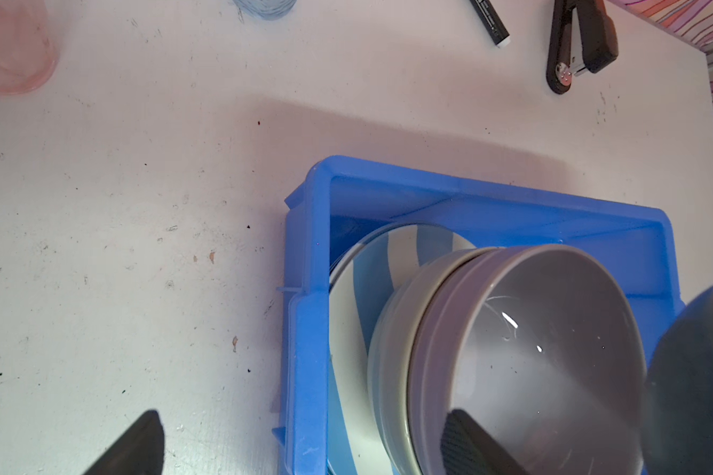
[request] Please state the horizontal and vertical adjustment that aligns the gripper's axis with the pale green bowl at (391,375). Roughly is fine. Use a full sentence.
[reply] Aligning the claw with the pale green bowl at (391,375) in gripper coordinates takes 5 centimetres to the right and 7 centimetres down.
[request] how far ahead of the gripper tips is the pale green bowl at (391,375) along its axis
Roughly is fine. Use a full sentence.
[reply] The along-axis distance from the fingertips to the pale green bowl at (391,375) works out to 8 centimetres.
